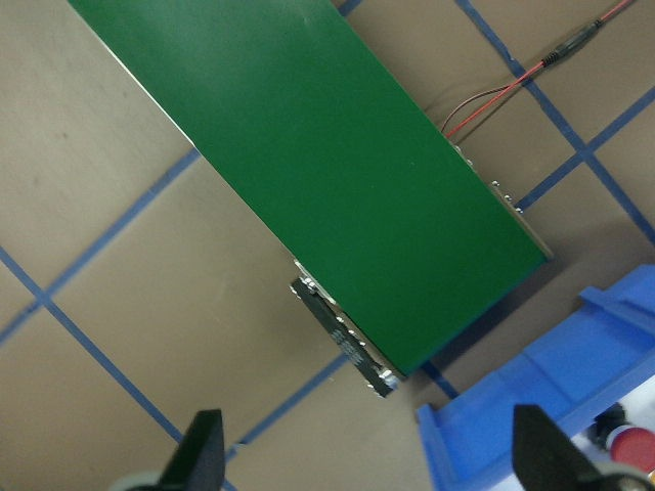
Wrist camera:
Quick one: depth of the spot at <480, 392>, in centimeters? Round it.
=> The depth is 44 cm.
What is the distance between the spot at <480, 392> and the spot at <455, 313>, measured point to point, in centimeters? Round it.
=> Around 11 cm, point to point.
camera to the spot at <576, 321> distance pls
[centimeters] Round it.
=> 43 cm or so.
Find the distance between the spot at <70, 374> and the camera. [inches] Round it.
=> I'd say 19 in.
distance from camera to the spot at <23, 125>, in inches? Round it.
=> Close to 18 in.
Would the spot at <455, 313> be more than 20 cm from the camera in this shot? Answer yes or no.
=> yes
